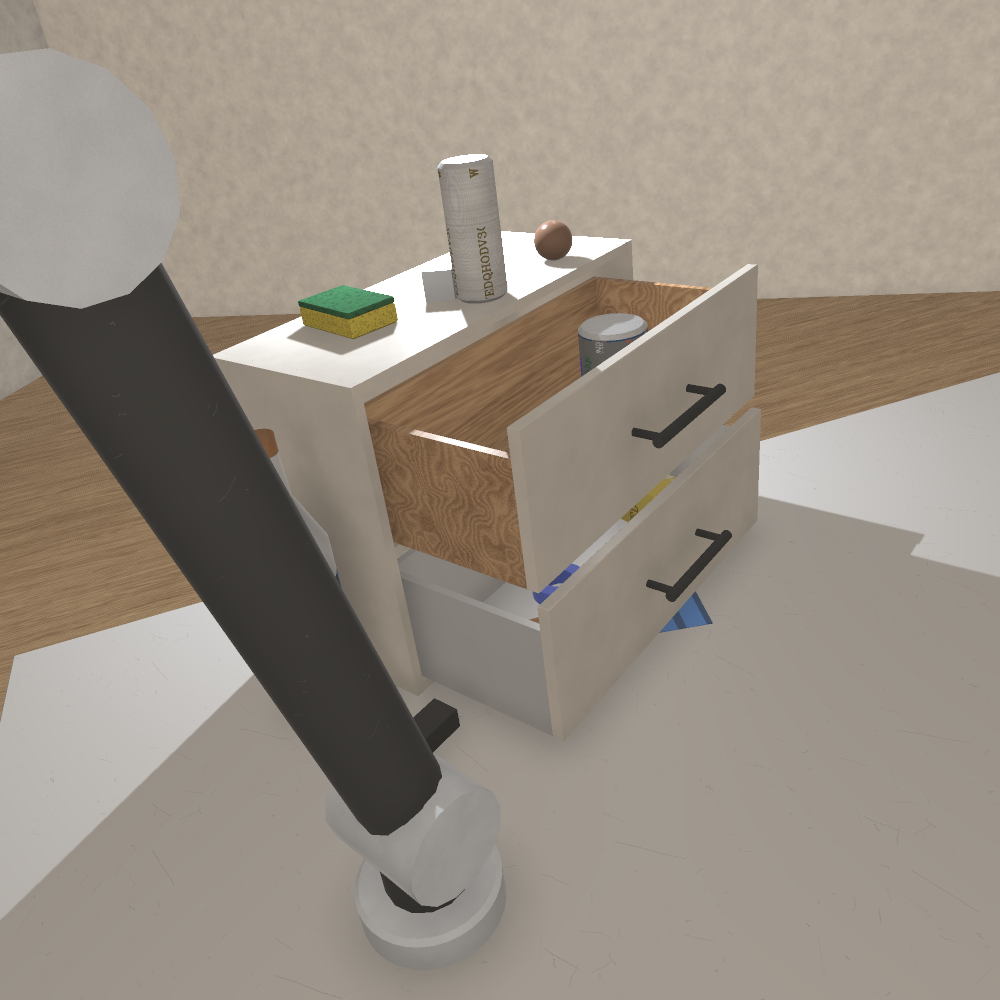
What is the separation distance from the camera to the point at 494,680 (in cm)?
83.0

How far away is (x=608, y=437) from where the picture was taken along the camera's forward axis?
0.76m

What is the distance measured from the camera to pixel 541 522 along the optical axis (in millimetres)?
705

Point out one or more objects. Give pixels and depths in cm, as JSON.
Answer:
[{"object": "ball", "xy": [553, 240], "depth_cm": 95.8}, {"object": "block", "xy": [438, 282], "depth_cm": 89.6}]

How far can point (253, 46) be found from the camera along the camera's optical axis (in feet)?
12.94

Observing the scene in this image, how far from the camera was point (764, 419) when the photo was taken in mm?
2929

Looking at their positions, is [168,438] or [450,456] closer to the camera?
[168,438]

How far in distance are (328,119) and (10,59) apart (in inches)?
161.75

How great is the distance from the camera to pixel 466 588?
96.8 centimetres

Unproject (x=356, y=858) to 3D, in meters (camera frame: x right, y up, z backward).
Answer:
(-0.120, -0.300, -0.736)

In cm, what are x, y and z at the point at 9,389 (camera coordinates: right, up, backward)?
(-224.3, 50.5, -403.0)

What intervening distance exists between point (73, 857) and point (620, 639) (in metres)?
0.53

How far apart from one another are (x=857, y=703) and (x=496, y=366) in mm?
485

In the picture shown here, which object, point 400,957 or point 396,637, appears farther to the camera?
point 396,637

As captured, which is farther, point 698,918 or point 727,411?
point 727,411

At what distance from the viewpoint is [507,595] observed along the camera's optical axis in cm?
100.5

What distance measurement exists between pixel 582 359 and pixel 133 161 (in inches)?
25.85

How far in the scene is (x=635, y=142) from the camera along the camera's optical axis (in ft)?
12.29
